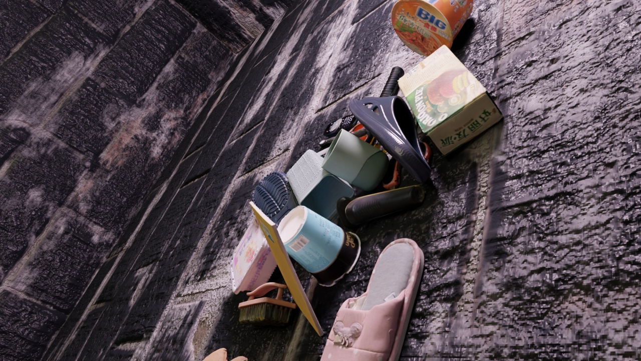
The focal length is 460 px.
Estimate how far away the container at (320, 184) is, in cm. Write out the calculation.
Edges: (289, 169), (336, 213)
Physical span: about 13.1 cm
Span in the image = sqrt((336 - 289)^2 + (213 - 169)^2) = 64 px
Depth = focal length * physical span / span in the image = 460 * 13.1 / 64 = 94.2 cm
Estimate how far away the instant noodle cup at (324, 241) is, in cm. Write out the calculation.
Edges: (288, 212), (349, 272)
Physical span: about 14.8 cm
Span in the image = sqrt((349 - 288)^2 + (272 - 212)^2) = 86 px
Depth = focal length * physical span / span in the image = 460 * 14.8 / 86 = 79.2 cm
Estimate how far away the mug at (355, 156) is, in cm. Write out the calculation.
Edges: (329, 146), (383, 177)
Physical span: about 11.7 cm
Span in the image = sqrt((383 - 329)^2 + (177 - 146)^2) = 62 px
Depth = focal length * physical span / span in the image = 460 * 11.7 / 62 = 86.8 cm
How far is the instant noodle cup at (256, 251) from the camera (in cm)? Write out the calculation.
Edges: (254, 217), (254, 289)
Physical span: about 15.5 cm
Span in the image = 289 - 217 = 72 px
Depth = focal length * physical span / span in the image = 460 * 15.5 / 72 = 99.0 cm
